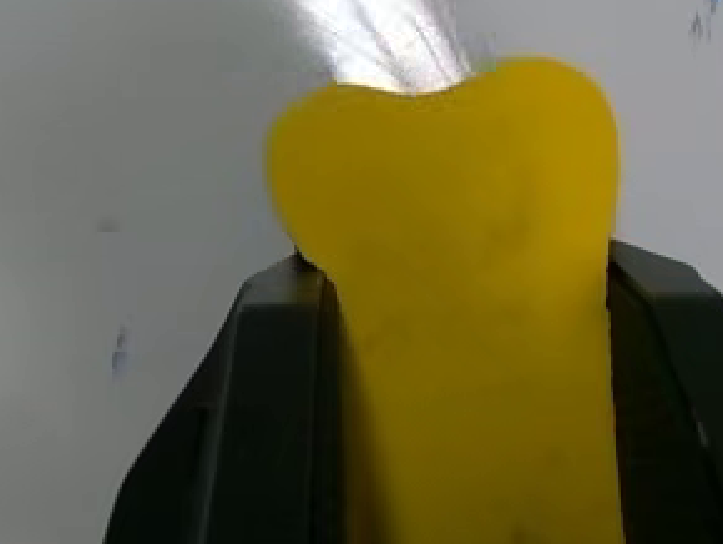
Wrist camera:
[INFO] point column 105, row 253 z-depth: 115 millimetres.
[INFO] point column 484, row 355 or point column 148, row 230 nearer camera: Point column 484, row 355.
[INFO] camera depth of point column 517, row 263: 89 millimetres.
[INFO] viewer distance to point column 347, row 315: 89 millimetres.
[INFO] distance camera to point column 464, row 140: 91 millimetres.
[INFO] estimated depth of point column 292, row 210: 91 millimetres.
